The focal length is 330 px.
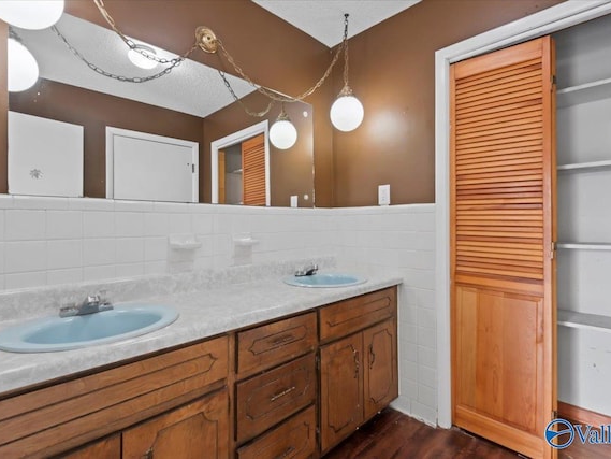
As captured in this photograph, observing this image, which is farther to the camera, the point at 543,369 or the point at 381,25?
the point at 381,25

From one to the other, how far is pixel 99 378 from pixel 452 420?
6.06 feet

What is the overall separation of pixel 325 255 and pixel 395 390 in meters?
0.96

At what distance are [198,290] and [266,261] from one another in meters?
0.47

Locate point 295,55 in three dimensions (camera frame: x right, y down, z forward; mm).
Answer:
(-65, -1197, 2238)

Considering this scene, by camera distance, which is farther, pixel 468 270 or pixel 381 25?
pixel 381 25

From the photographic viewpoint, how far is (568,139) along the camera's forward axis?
1881mm

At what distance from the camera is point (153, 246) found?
1508 mm

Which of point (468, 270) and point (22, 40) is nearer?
point (22, 40)

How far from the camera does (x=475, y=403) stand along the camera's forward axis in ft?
5.86

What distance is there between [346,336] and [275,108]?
1.47 meters

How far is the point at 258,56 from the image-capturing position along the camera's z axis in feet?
6.64

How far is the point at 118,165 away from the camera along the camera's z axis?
4.73 feet

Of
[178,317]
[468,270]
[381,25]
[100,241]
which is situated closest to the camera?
[178,317]

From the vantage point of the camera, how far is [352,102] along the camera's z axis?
2.10m

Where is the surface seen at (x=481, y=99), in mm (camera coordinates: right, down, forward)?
(953, -703, 1738)

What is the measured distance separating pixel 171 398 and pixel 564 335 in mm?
2165

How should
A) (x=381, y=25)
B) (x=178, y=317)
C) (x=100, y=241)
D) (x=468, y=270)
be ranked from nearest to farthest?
(x=178, y=317) → (x=100, y=241) → (x=468, y=270) → (x=381, y=25)

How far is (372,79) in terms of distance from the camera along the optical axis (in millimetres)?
2222

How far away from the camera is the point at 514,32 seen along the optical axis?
5.21 ft

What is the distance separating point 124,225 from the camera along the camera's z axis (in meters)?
1.43

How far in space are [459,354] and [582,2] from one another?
5.91 ft

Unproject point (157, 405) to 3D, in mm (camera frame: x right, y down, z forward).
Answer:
(-443, 527, 985)
